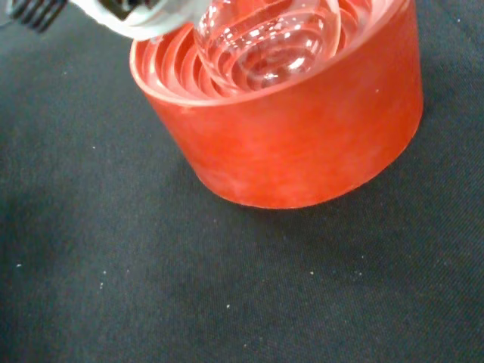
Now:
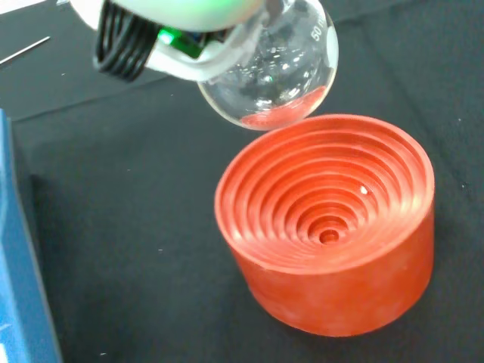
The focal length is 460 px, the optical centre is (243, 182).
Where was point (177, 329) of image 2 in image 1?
[107, 227]
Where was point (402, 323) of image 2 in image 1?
[383, 180]
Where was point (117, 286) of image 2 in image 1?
[42, 192]
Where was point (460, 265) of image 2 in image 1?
[458, 105]
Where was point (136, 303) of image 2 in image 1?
[62, 206]
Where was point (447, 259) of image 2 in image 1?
[440, 101]
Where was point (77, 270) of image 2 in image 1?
[0, 182]
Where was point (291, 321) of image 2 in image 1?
[240, 195]
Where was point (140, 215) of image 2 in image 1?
[74, 117]
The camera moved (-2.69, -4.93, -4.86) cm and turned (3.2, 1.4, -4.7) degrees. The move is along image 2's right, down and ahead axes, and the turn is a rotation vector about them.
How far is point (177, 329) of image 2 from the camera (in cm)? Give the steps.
In image 1: (107, 227)
Lens distortion: small
Without the rotation = (107, 227) rotated by (-3.2, -1.4, 4.7) degrees = (89, 242)
Parallax in x = 89 − 177 = -88 px
Pixels from centre = 89 − 243 = -154 px
Depth = (focal length × move right − pixels from centre × move ahead) ÷ parallax = (460 × (-2.69) − (-154) × (-4.86)) ÷ (-88) = (-1237.4 − 748.44) ÷ (-88) = -1985.84 ÷ (-88) = 22.6 cm
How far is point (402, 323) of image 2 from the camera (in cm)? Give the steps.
In image 1: (383, 180)
Lens distortion: small
Without the rotation = (383, 180) rotated by (-3.2, -1.4, 4.7) degrees = (370, 217)
Parallax in y = 217 − 323 = -106 px
Pixels from centre = 217 − 182 = 35 px
Depth = (focal length × move down − pixels from centre × move ahead) ÷ parallax = (460 × (-4.93) − 35 × (-4.86)) ÷ (-106) = (-2267.8 − (-170.1)) ÷ (-106) = -2097.7 ÷ (-106) = 19.8 cm
